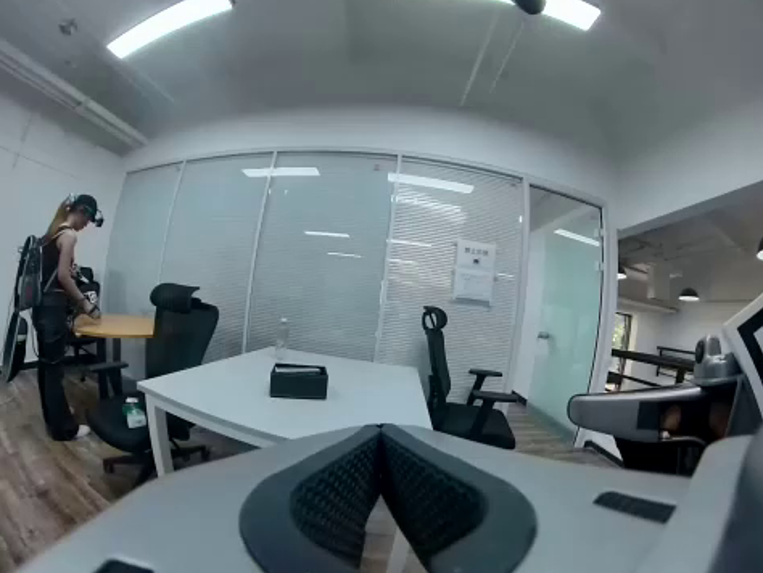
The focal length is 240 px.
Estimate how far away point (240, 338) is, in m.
1.863
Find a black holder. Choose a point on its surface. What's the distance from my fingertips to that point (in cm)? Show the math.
Where the fingertips would meet: pixel (392, 421), depth ≈ 11.0 cm
Black holder: pixel (309, 385), depth ≈ 81.2 cm
Forward = object depth - fingertip depth = 81.2 - 11.0 = 70.2 cm
Right of the fingertips ≈ -24.0 cm
Down from the fingertips ≈ 21.2 cm
Total distance = sqrt(forward^2 + right^2 + down^2) = sqrt(70.2^2 + (-24.0)^2 + 21.2^2) = 77.2 cm
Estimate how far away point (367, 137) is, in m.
1.824
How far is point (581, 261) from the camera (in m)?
1.756
